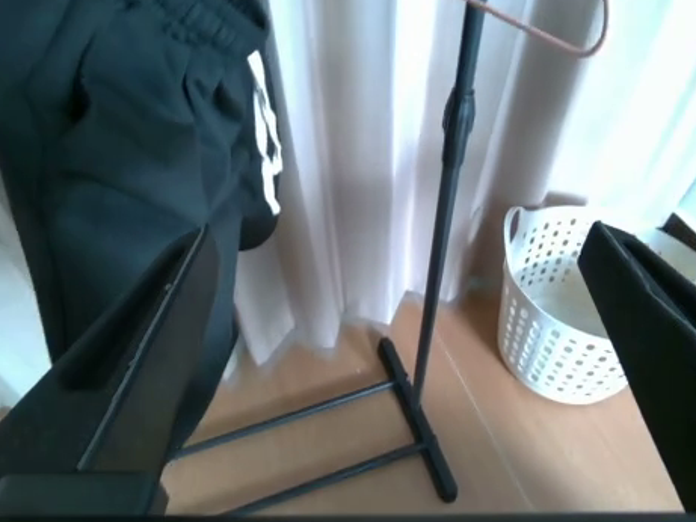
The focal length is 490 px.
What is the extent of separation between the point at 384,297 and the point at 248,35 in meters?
0.919

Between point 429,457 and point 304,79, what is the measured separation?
83.7cm

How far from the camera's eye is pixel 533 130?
1.029 metres

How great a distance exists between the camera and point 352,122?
880 mm

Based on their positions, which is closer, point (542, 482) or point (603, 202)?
point (542, 482)

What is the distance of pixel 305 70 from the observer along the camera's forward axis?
2.547 ft

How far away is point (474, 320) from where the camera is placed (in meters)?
1.357

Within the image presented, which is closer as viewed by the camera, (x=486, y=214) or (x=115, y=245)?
(x=115, y=245)

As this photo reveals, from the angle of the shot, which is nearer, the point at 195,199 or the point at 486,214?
the point at 195,199

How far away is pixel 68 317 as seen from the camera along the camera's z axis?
0.302 metres

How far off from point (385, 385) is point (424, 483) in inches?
9.59

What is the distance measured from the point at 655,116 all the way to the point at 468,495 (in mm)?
974

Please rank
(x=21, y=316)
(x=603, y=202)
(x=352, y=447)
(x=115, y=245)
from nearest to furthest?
(x=115, y=245)
(x=21, y=316)
(x=352, y=447)
(x=603, y=202)

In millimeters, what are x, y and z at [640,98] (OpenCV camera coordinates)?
(651, -361, 1064)

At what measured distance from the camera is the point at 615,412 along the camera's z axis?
1.177 m

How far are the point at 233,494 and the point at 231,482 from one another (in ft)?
0.086

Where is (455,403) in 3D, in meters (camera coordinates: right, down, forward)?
(0.264, 0.351, 1.206)

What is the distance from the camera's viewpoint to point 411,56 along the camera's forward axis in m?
0.799

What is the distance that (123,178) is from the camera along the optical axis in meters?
0.288

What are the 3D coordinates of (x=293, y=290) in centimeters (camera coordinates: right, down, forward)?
(-12.6, 6.8, 115.5)

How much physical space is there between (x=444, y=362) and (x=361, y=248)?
39.9 centimetres

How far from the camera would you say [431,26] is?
83.8 centimetres

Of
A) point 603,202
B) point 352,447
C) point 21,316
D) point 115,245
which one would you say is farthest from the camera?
point 603,202
